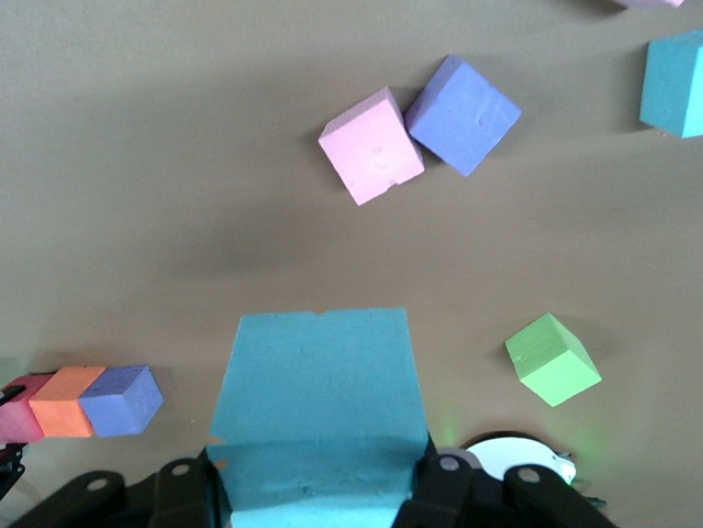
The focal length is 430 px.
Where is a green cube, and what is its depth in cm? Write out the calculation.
Pixel: (553, 363)
Opposite edges: (528, 327), (573, 395)
Size in pixels = √((573 - 528)² + (395 - 327)²) = 82 px
True size ≈ 8.3 cm
Distance from the camera = focal length · true size / size in pixels = 430 · 8.3 / 82 = 43.5 cm
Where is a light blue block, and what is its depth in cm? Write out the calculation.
Pixel: (459, 116)
Opposite edges: (433, 151), (487, 81)
Size in pixels = √((487 - 433)² + (151 - 81)²) = 88 px
True size ≈ 5.9 cm
Distance from the camera = focal length · true size / size in pixels = 430 · 5.9 / 88 = 28.8 cm
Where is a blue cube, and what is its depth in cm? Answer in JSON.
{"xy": [123, 400], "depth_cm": 49.6}
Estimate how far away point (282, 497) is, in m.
0.123
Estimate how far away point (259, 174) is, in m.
0.397
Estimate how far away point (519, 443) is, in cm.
56.2
